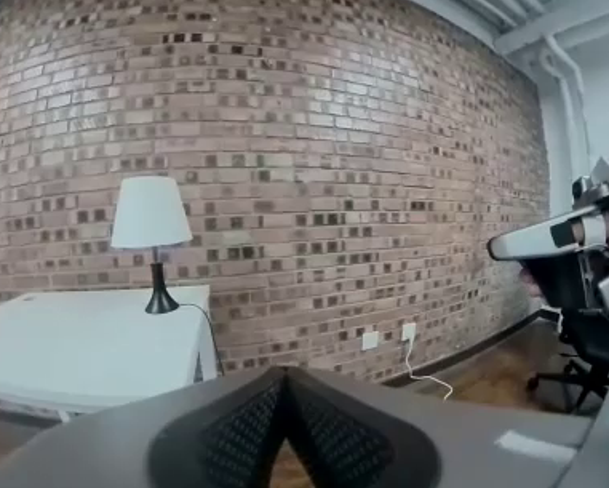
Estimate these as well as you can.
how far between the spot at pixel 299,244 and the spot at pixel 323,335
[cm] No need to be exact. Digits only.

44

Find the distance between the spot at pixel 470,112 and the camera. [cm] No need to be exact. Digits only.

131

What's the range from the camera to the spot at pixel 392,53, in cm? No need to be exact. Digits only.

107

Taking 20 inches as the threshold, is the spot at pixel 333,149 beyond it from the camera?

yes

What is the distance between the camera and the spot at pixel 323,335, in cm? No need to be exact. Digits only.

107

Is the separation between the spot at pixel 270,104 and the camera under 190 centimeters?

yes

